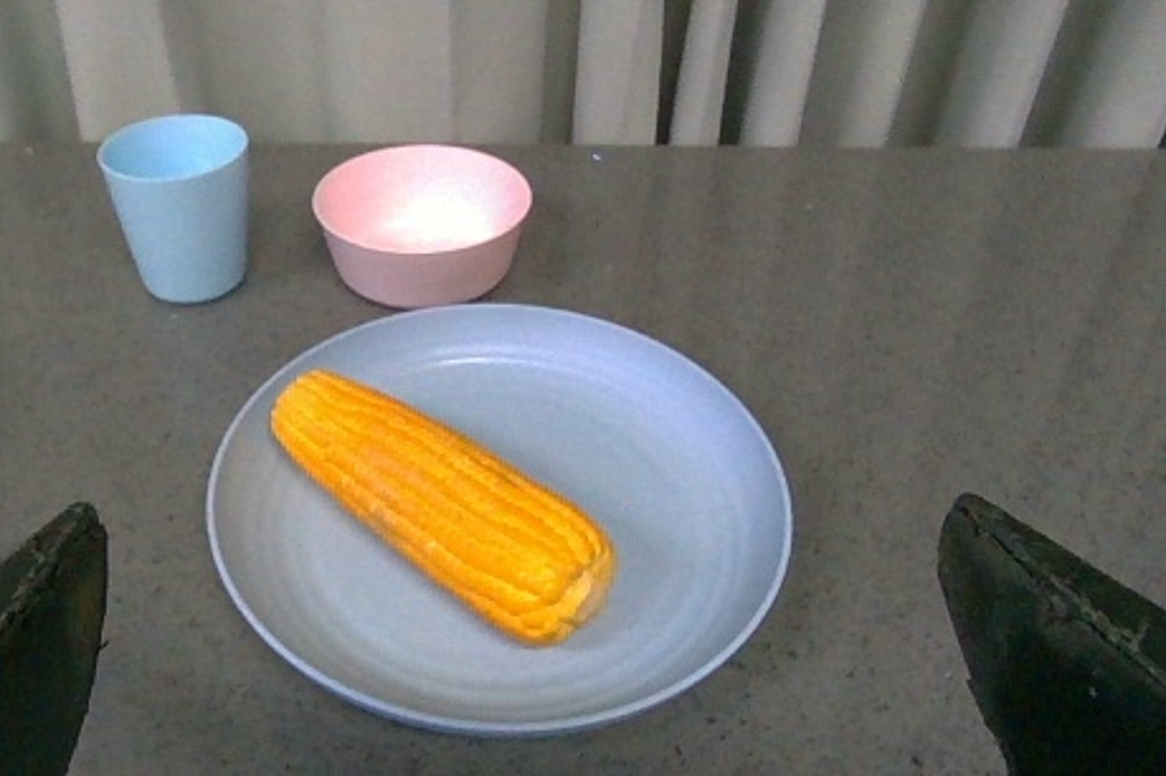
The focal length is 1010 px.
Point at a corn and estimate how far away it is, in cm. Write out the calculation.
Location: (500, 541)
Edges: (404, 555), (478, 443)
Span in the image = √((478 − 404)² + (555 − 443)²) = 134 px
Real span ≈ 5.0 cm
Distance from the camera = focal length × real span / span in the image = 1010 × 5.0 / 134 = 37.7 cm
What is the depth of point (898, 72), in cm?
69.2
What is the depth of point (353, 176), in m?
0.598
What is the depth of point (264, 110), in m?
0.747
